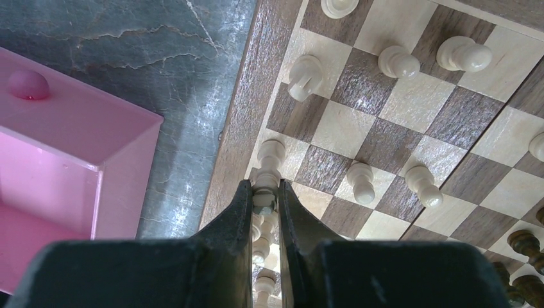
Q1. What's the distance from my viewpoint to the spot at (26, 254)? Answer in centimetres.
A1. 24.6

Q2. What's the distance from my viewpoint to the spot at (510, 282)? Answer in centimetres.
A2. 20.5

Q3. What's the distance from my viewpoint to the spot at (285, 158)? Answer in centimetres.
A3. 18.3

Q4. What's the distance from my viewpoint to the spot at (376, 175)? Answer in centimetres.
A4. 17.9

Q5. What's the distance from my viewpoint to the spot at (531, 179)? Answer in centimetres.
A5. 16.6

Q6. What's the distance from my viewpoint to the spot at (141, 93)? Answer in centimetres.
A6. 20.3

